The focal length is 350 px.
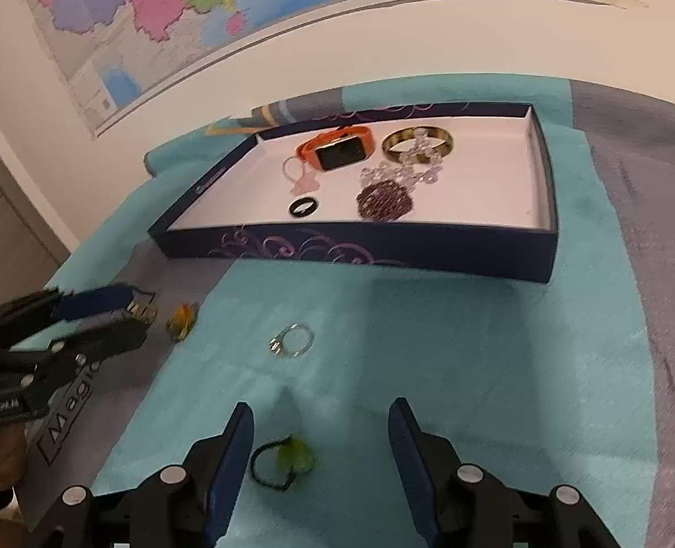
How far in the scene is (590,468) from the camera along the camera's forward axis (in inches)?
3.21

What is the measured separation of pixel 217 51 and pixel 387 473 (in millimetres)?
519

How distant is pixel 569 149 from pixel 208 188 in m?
0.332

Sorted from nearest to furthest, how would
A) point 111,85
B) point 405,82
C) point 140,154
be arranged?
point 405,82 → point 111,85 → point 140,154

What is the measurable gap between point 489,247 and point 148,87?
0.610 m

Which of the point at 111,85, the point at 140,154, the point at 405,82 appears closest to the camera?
the point at 405,82

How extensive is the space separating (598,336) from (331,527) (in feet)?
0.444

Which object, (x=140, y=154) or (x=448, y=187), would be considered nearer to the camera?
(x=448, y=187)

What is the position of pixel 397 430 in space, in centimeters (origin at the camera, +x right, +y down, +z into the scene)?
(2.0, 5.0, 10.1)

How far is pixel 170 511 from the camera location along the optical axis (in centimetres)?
5.4

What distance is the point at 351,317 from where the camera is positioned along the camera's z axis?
169 mm

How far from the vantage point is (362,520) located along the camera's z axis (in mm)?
97

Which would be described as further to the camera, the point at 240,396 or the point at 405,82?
the point at 405,82

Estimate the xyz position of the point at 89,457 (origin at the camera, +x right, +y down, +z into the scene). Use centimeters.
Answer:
(-15.3, 10.7, 14.7)

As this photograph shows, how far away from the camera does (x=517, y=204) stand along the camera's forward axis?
0.634 ft

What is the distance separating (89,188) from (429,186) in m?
1.006

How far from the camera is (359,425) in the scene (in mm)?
126

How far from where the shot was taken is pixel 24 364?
4.10 inches

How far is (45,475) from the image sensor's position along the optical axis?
0.142 m

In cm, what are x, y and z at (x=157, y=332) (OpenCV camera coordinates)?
(-12.5, 3.8, 21.2)

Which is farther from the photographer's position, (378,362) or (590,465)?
(378,362)

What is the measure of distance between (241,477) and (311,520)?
0.036 m

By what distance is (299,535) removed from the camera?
3.82 inches
